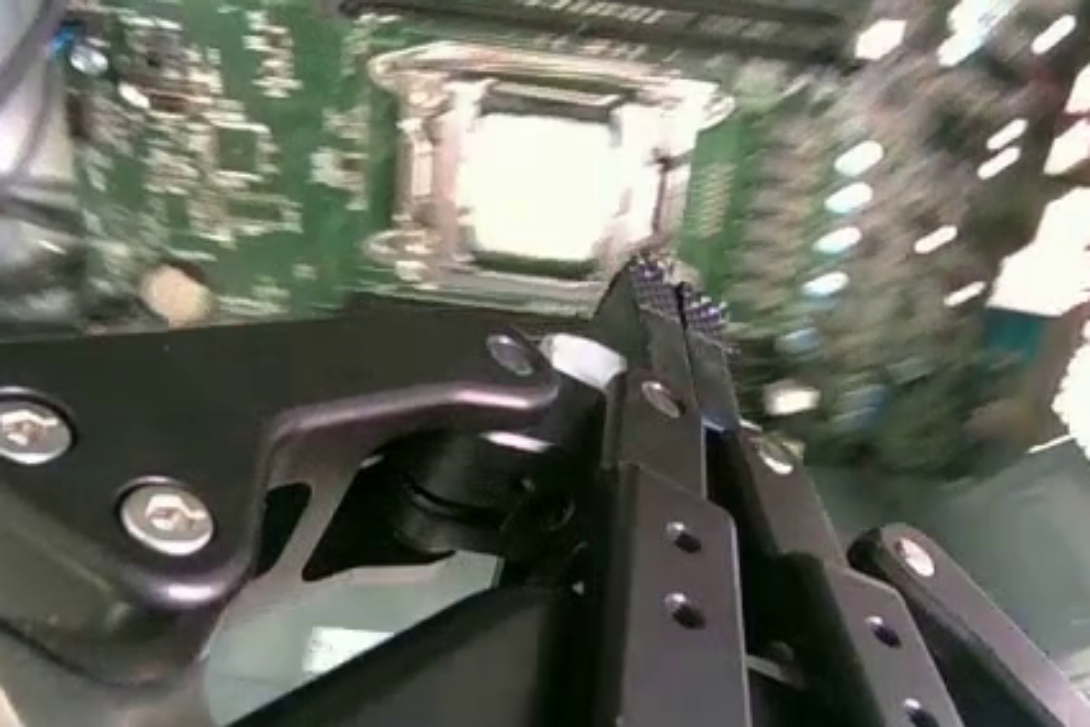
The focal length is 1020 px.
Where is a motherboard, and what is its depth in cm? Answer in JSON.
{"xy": [466, 47], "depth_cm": 28.8}
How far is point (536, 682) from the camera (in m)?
0.078
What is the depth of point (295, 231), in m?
0.320
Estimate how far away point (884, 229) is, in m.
0.315
